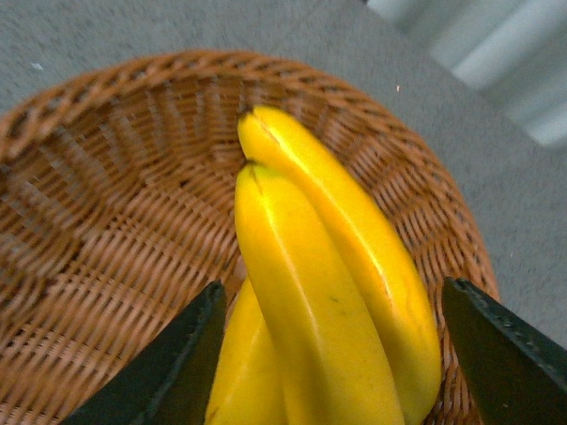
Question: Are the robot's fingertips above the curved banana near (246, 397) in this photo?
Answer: Yes.

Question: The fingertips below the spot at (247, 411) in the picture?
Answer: No.

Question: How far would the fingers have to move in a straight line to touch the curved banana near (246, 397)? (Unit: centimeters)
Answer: 7.9 centimeters.

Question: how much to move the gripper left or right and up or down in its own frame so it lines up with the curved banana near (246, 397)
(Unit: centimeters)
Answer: 2.6 centimeters to the left, 7.3 centimeters down.

